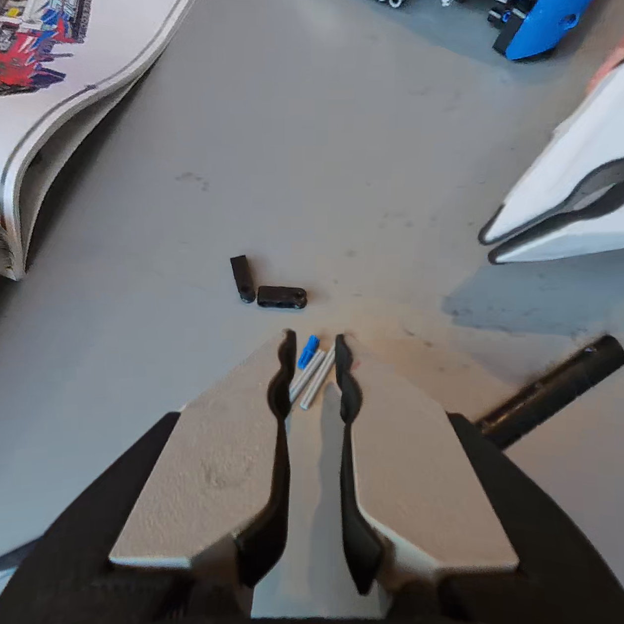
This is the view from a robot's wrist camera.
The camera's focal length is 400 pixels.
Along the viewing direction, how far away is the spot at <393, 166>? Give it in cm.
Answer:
23.0 cm.
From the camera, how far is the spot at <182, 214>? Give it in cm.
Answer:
21.6 cm.
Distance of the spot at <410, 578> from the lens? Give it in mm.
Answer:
59 mm.
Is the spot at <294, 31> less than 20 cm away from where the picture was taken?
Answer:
Nope.
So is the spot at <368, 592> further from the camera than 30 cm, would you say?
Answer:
Nope.
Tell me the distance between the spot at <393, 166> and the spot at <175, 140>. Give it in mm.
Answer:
119 mm.
